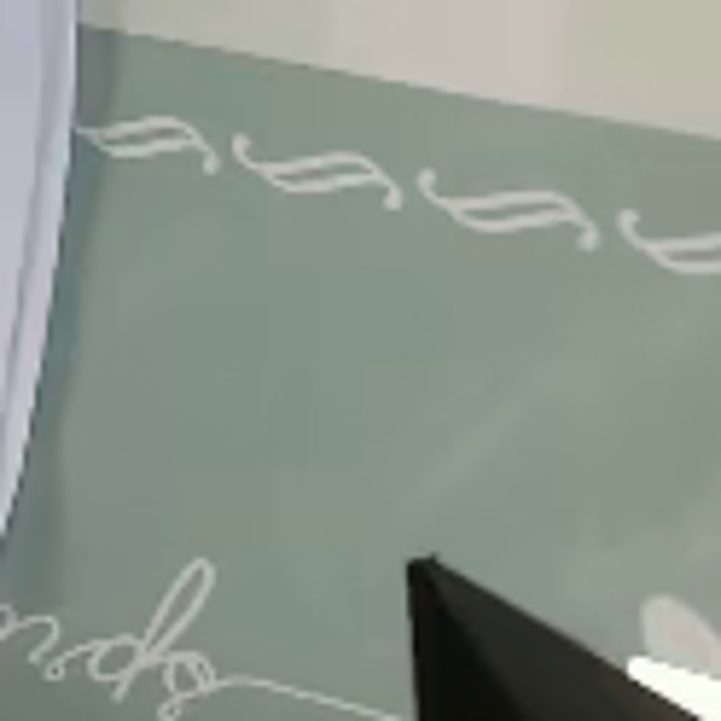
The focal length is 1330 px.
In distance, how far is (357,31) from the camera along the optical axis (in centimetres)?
23.1

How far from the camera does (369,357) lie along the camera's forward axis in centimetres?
25.3

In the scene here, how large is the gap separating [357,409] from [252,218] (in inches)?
1.66

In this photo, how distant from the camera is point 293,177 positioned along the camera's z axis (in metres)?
0.243

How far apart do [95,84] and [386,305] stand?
6.8cm

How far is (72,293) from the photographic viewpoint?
0.261 m

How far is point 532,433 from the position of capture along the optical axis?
25.3 centimetres

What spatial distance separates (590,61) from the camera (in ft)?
0.742

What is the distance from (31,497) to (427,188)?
0.110 meters

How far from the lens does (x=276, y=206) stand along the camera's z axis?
0.246 m

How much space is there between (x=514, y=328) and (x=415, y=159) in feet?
0.116

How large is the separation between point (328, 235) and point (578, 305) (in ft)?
0.151

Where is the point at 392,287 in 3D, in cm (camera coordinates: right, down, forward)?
(0.6, -1.3, 24.7)

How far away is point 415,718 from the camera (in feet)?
0.925

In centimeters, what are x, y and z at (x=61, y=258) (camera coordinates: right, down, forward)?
(-5.9, -2.0, 25.8)

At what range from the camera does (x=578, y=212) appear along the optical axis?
23.6cm

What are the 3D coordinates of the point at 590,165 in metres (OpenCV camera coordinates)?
(0.038, -0.033, 0.232)

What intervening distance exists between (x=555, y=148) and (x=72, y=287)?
9.6cm
